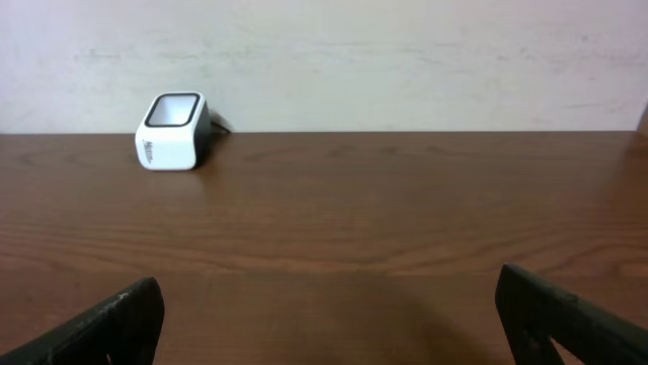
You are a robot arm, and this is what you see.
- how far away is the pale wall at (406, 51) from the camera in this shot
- 21 inches
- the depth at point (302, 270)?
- 13 inches
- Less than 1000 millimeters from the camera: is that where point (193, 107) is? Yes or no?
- yes
